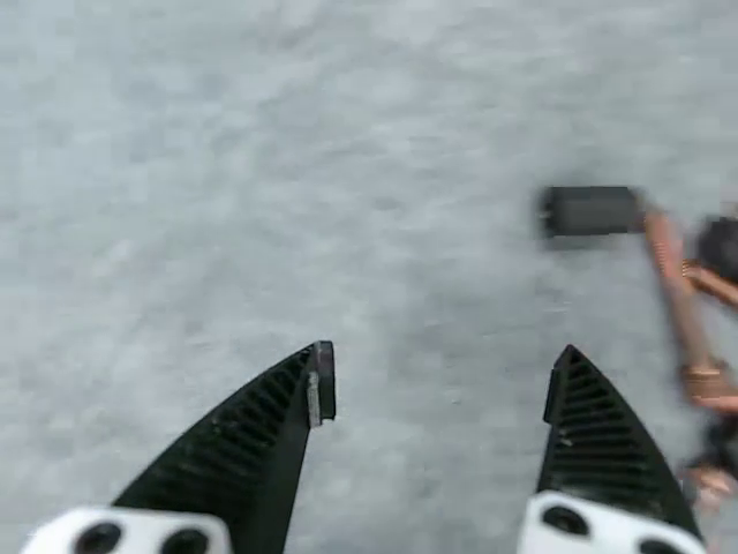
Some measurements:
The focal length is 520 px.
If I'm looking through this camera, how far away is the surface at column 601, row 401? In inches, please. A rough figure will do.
Roughly 4 in.

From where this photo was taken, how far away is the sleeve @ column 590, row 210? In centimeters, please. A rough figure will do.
Somewhere near 19 cm.

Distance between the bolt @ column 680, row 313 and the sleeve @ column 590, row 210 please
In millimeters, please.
Around 63 mm, point to point.

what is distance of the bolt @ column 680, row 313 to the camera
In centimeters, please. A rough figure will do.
Maybe 21 cm.

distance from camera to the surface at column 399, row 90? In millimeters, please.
It's roughly 183 mm from the lens.

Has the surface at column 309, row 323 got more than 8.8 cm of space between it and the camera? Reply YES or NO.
YES

